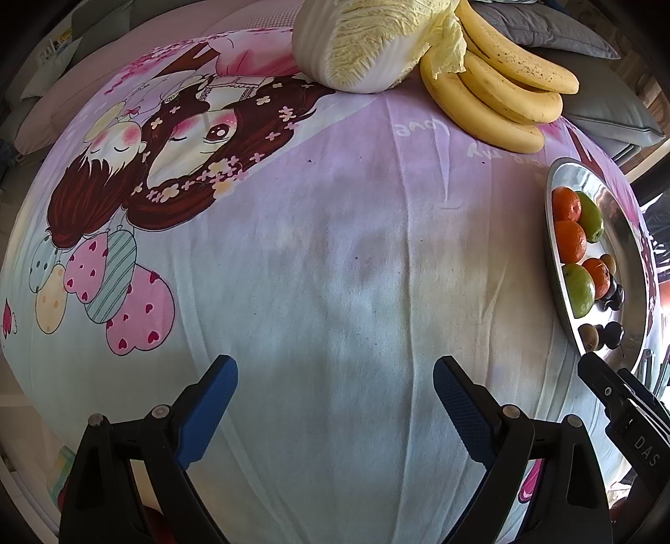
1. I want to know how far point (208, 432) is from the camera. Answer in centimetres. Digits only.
7.6
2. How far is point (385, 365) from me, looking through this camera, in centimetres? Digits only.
13.7
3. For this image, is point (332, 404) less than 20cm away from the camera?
Yes
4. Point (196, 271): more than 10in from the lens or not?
No
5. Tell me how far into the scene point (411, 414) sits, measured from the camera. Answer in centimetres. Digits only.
13.1
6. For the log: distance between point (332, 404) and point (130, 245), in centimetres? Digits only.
18.0
